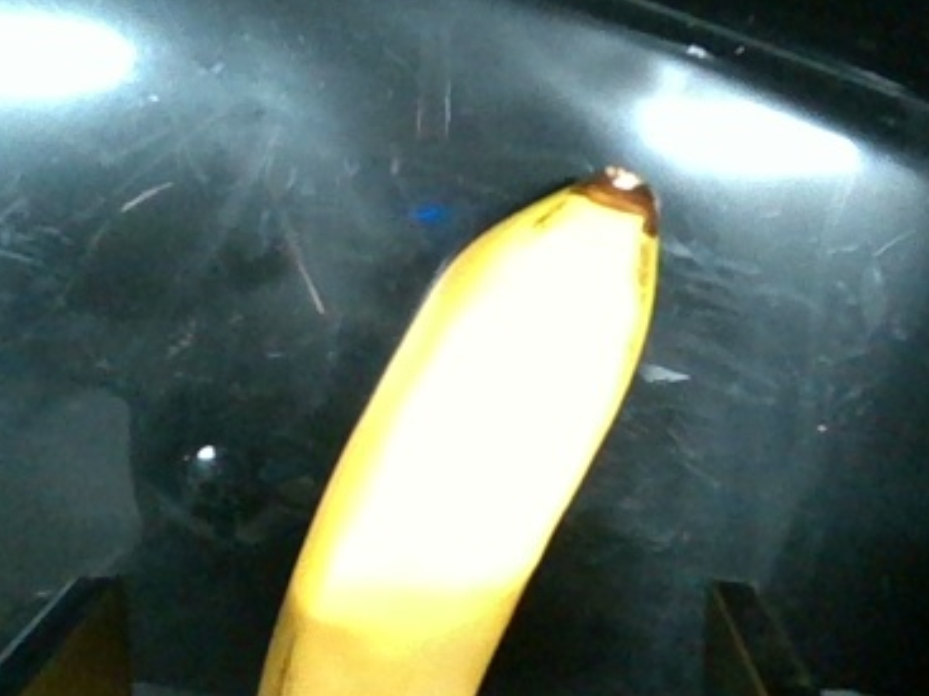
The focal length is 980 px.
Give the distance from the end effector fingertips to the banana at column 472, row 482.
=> I estimate 3.4 centimetres.
